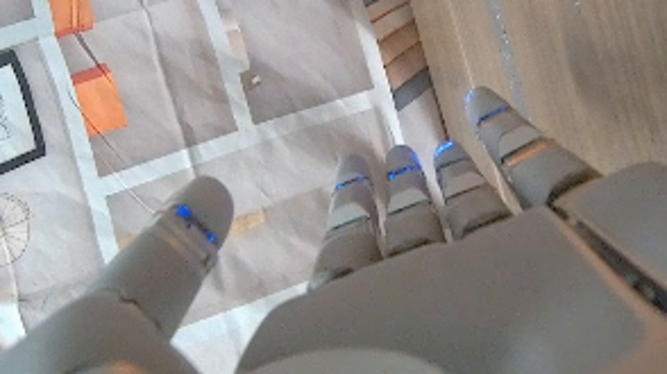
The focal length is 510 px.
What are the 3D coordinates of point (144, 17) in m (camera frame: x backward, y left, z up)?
(-0.529, 0.190, 0.161)

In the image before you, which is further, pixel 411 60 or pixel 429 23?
pixel 411 60

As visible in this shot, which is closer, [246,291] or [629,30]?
[629,30]

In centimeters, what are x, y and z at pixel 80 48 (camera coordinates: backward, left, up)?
(-53.3, 25.0, 13.0)

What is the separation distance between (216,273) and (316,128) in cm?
16.4

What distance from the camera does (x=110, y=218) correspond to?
1.759ft

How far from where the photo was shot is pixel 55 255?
0.54 m

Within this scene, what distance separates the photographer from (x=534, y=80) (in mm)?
247

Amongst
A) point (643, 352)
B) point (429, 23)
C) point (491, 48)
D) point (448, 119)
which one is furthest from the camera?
point (448, 119)

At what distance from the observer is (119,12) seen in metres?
0.53

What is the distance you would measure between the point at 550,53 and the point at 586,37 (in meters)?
0.04

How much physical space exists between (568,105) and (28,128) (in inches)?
20.33

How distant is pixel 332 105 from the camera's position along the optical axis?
1.754 ft

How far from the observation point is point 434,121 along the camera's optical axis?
522mm

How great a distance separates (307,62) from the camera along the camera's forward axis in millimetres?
531

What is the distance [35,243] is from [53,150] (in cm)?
8.4

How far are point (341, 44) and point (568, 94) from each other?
0.34m

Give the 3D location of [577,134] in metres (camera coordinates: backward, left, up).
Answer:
(-0.217, -0.111, 0.022)

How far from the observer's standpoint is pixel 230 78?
1.742ft

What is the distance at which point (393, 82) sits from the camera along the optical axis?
52.5 cm

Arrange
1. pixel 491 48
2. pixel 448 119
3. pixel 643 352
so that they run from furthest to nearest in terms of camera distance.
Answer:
pixel 448 119 > pixel 491 48 > pixel 643 352

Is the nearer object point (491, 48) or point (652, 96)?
point (652, 96)

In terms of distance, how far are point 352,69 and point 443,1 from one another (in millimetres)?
163
